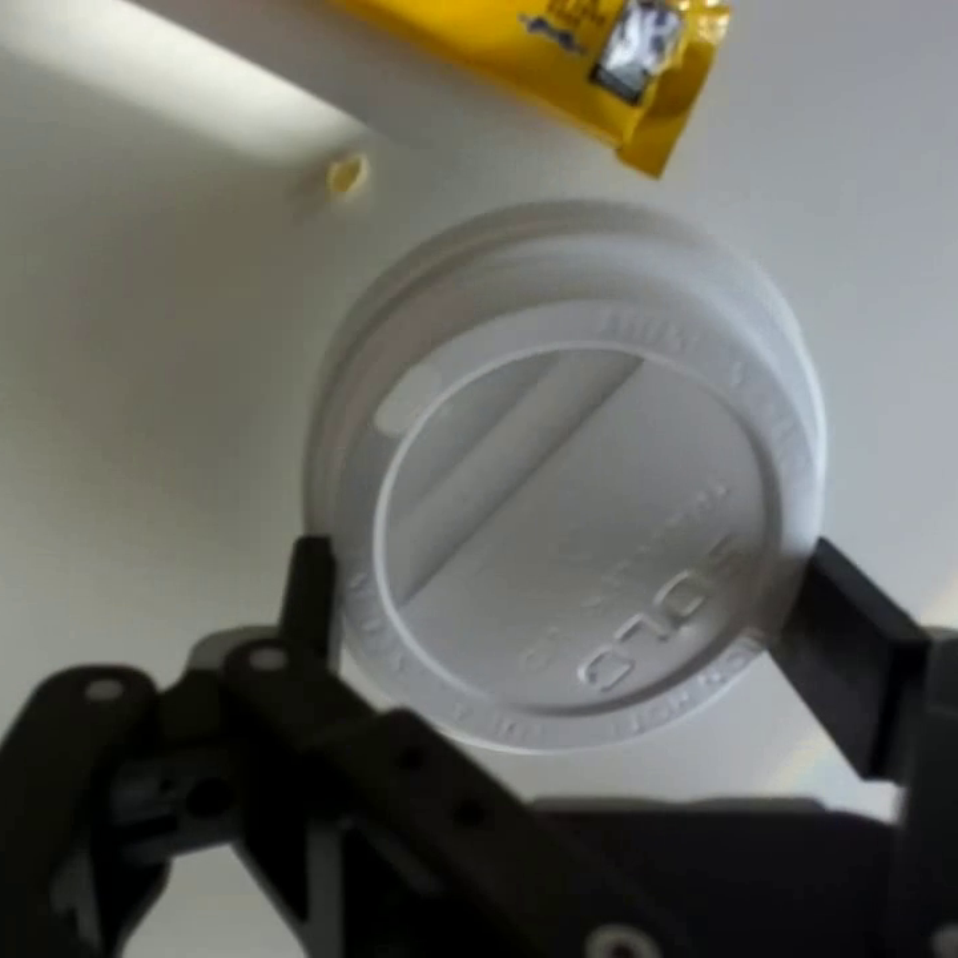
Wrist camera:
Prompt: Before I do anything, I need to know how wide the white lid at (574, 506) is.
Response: 3.4 in

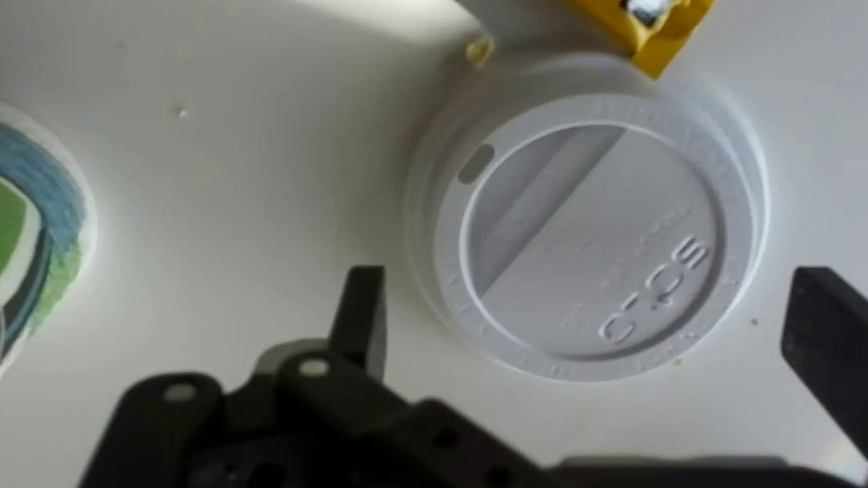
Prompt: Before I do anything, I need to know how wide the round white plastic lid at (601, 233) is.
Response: 3.6 in

